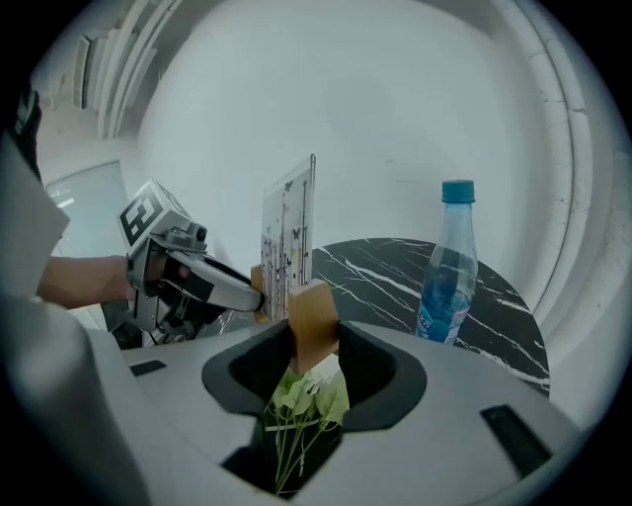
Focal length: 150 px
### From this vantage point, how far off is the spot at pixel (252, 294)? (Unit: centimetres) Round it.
14 centimetres

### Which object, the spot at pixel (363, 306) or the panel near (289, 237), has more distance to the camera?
the spot at pixel (363, 306)

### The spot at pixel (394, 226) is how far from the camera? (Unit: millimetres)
536 millimetres

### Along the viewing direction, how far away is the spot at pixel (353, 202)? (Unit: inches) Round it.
22 inches

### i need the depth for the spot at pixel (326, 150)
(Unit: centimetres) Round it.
51 centimetres

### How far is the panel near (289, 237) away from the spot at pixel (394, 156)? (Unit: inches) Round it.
21 inches

